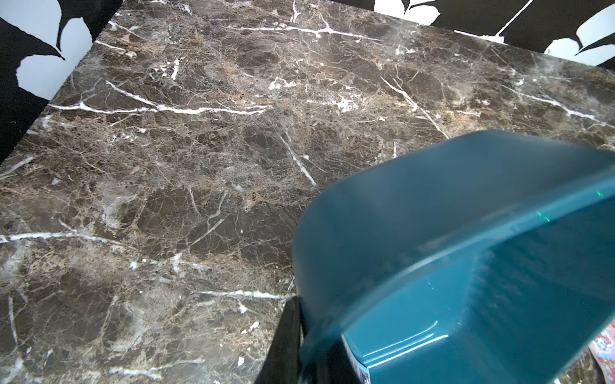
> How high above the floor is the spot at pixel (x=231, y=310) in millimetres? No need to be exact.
0 mm.
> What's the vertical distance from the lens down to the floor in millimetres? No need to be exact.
260 mm.
